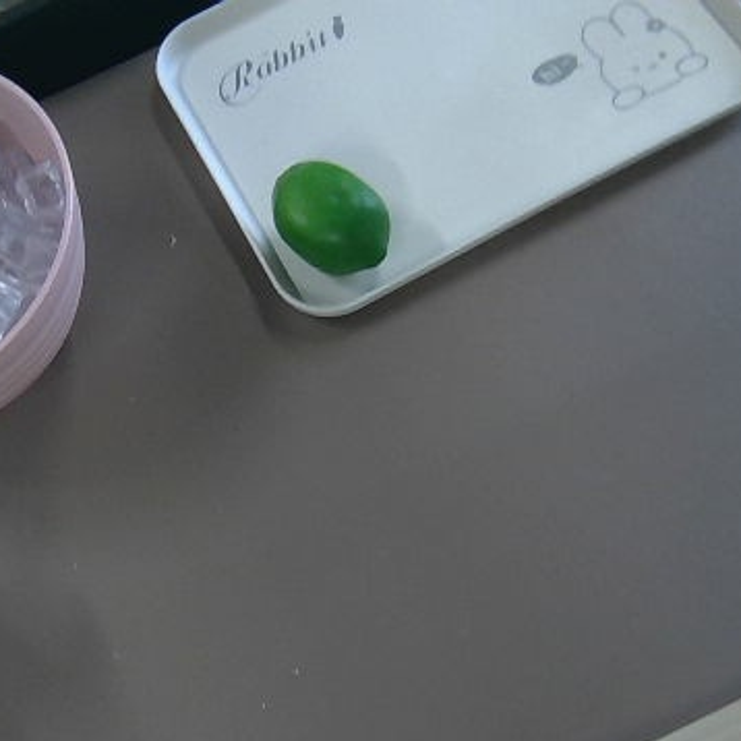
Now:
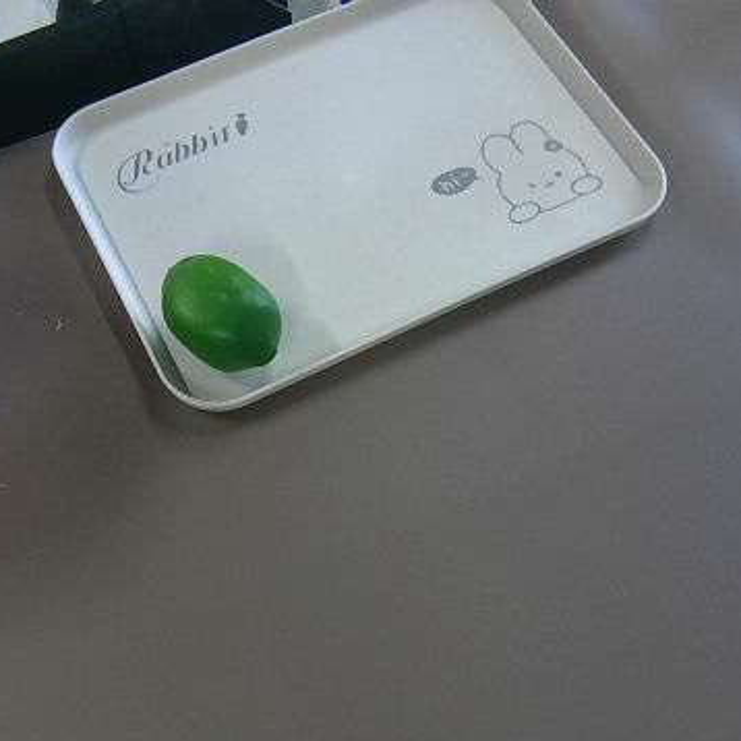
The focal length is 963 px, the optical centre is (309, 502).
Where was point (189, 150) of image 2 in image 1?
[287, 57]
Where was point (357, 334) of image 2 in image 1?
[464, 232]
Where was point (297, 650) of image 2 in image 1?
[419, 542]
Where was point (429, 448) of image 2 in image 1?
[541, 342]
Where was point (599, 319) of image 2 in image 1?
[711, 204]
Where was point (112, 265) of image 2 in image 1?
[221, 179]
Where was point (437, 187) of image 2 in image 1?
[538, 77]
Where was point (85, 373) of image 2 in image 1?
[201, 286]
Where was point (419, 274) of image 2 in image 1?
[524, 168]
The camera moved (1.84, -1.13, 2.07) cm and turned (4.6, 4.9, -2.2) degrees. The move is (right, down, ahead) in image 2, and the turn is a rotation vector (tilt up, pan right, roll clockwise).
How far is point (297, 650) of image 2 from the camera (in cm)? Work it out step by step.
Same point in image 1: (419, 542)
Lens distortion: small
Corrected for the turn = (419, 542) rotated by (-4.6, -4.9, 2.2) degrees = (334, 622)
Parallax in x = 334 - 297 = 37 px
Pixels from centre = 334 - 309 = 25 px
Depth = (focal length * move right - pixels from centre * move ahead) / parallax = (963 * 1.84 - 25 * 2.07) / 37 = (1771.92 - 51.75) / 37 = 1720.17 / 37 = 46.5 cm
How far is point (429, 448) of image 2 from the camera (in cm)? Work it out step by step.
Same point in image 1: (541, 342)
Lens distortion: small
Corrected for the turn = (541, 342) rotated by (-4.6, -4.9, 2.2) degrees = (458, 430)
Parallax in x = 458 - 429 = 29 px
Pixels from centre = 458 - 309 = 149 px
Depth = (focal length * move right - pixels from centre * move ahead) / parallax = (963 * 1.84 - 149 * 2.07) / 29 = (1771.92 - 308.43) / 29 = 1463.49 / 29 = 50.5 cm
